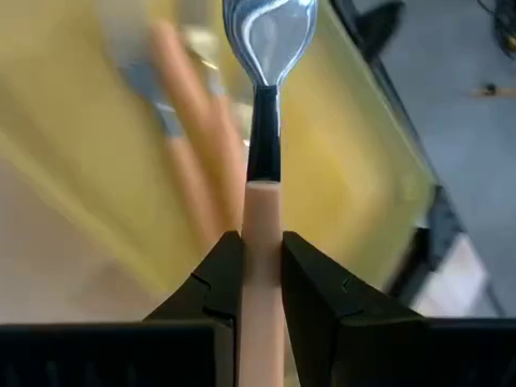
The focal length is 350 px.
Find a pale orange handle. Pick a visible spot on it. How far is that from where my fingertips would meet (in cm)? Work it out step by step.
Where the fingertips would meet: pixel (270, 252), depth ~ 10.9 cm
Pale orange handle: pixel (191, 183), depth ~ 22.7 cm
Forward = object depth - fingertip depth = 22.7 - 10.9 = 11.8 cm
Right of the fingertips ~ -3.9 cm
Down from the fingertips ~ -2.4 cm
Distance = sqrt(forward**2 + right**2 + down**2) = sqrt(11.8**2 + (-3.9)**2 + (-2.4)**2) = 12.7 cm
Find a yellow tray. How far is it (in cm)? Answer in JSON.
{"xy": [5, 58], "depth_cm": 18.7}
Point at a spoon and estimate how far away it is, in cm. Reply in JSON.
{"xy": [269, 25], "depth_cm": 8.4}
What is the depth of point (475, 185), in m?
2.00
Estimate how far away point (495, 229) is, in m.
2.11
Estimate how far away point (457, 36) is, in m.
1.89
